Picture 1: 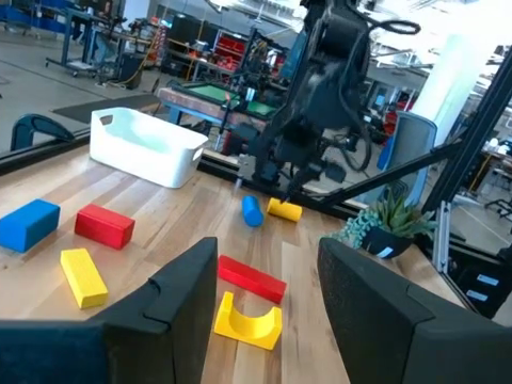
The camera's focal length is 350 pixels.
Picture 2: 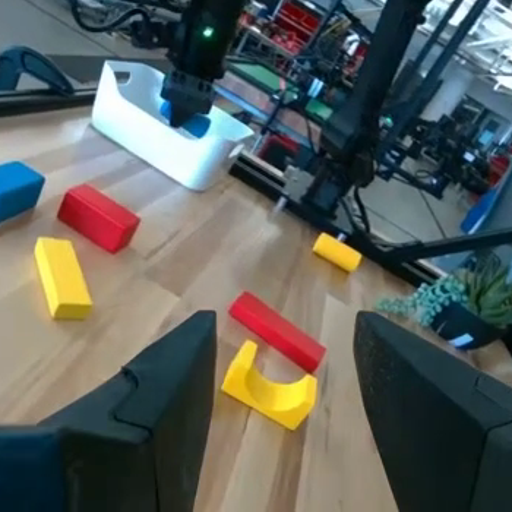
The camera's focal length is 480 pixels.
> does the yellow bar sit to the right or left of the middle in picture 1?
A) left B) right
A
